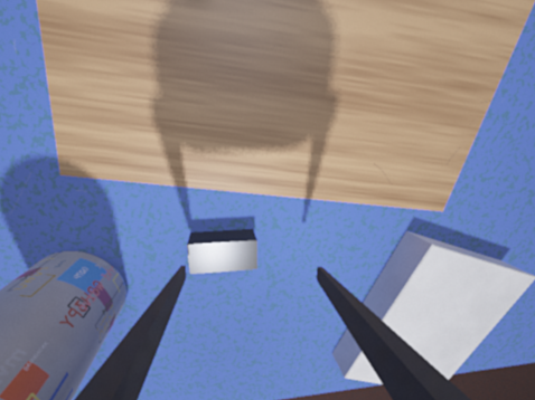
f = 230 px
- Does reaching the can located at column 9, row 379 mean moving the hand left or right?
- left
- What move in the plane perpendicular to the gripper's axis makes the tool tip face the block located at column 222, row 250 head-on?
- 0.02 m to the left and 0.01 m up
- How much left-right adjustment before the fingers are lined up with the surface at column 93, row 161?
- 0.10 m to the left
